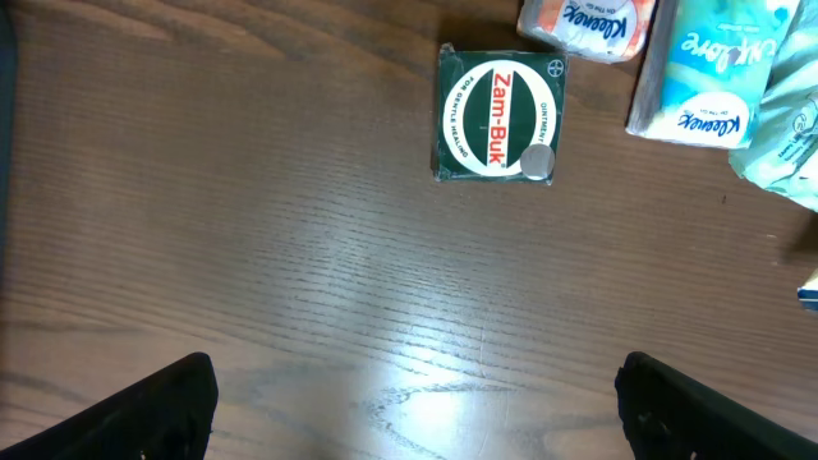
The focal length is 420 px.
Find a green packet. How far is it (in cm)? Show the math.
Location: (501, 96)
Endpoints: (493, 181), (504, 51)
Apparent size = √((504 - 493)² + (181 - 51)²) = 130 px
Physical size ≈ 6.1 cm
Depth = focal length × physical size / apparent size = 420 × 6.1 / 130 = 19.7 cm
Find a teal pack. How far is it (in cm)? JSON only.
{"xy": [776, 164], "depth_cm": 19.9}
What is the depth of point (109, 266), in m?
0.255
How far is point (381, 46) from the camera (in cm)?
21.6
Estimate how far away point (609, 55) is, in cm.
19.3
